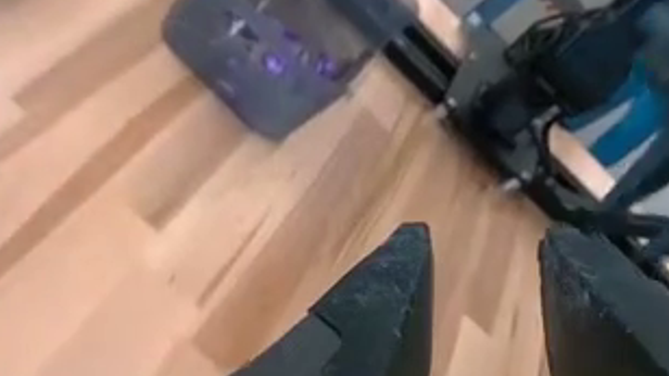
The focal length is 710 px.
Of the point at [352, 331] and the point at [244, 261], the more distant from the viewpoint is the point at [244, 261].
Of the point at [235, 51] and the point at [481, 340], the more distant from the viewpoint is the point at [481, 340].
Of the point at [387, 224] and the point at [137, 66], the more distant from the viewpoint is the point at [387, 224].
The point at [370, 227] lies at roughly 55.8 centimeters from the camera.
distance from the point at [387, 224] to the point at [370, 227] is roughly 2.1 centimeters
